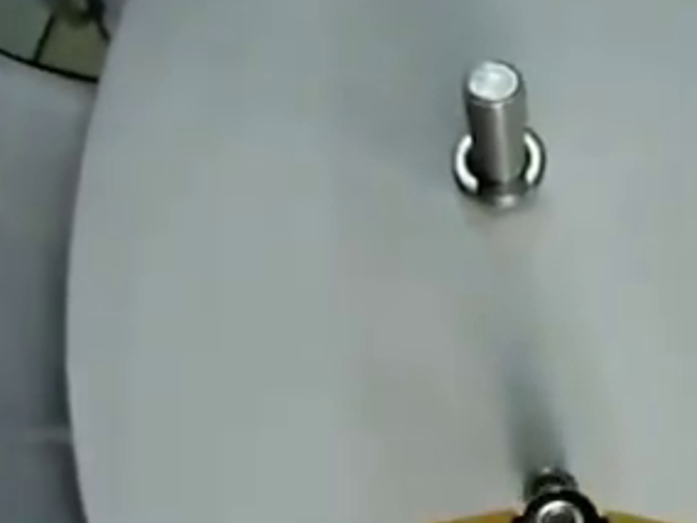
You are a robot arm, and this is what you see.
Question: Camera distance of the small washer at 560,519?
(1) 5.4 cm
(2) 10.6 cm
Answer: 2

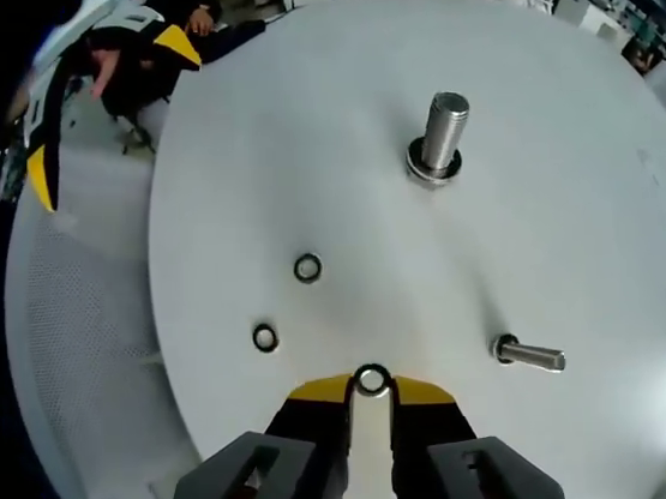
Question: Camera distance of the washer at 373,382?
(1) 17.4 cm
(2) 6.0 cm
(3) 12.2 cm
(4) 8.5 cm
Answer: 3

